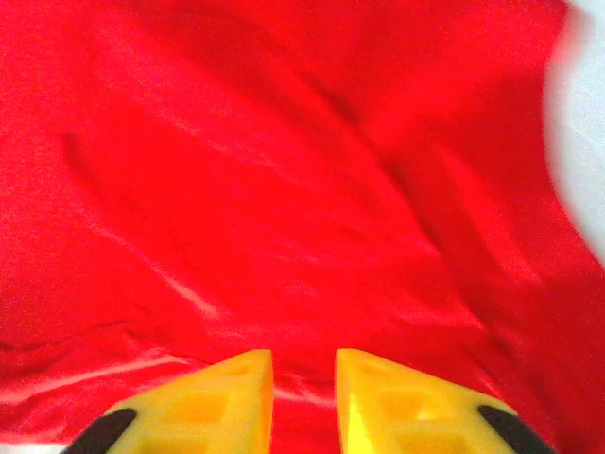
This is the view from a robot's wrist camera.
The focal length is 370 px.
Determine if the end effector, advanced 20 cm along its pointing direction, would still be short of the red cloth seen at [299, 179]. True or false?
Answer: false
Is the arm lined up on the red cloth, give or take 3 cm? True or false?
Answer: true
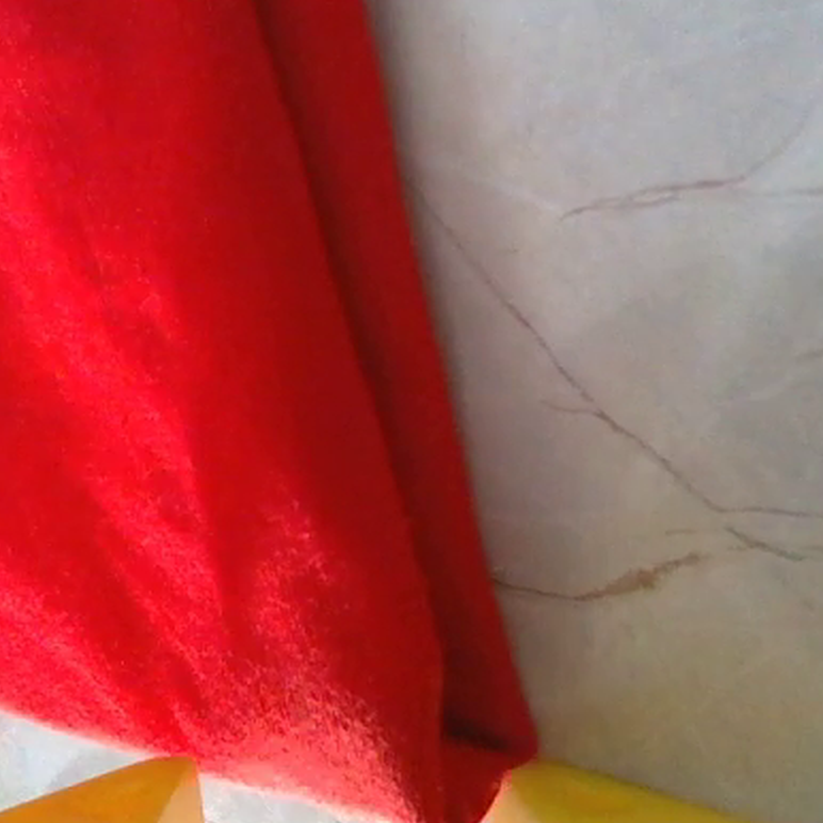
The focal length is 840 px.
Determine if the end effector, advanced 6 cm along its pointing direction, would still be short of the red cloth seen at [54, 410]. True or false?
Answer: false
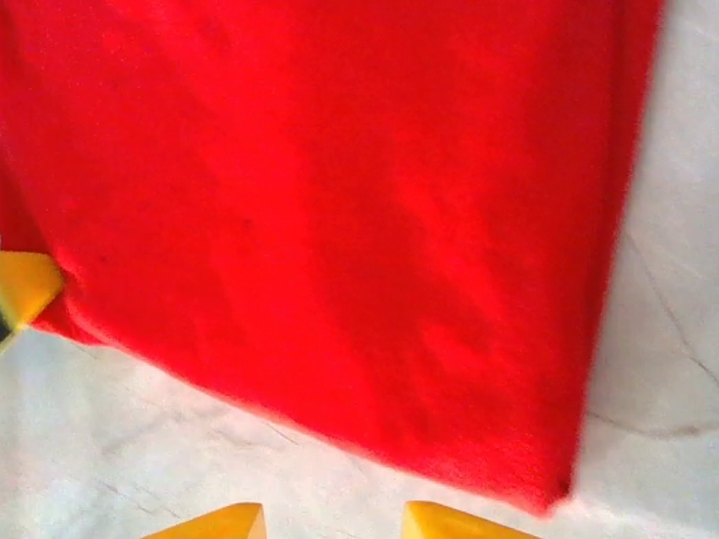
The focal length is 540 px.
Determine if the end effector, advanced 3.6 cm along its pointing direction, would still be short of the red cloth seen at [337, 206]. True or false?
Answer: true
